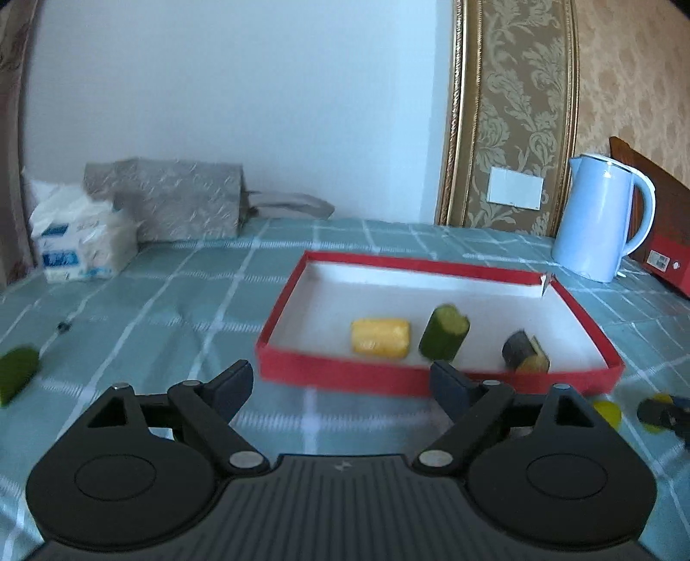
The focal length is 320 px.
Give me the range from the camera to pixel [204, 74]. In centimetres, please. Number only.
60
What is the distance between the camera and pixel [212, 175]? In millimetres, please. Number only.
443
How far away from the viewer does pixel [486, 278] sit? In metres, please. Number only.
0.37
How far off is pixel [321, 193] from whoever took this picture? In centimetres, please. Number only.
77
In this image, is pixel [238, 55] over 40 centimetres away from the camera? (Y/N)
Y
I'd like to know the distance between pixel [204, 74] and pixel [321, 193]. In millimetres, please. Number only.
434
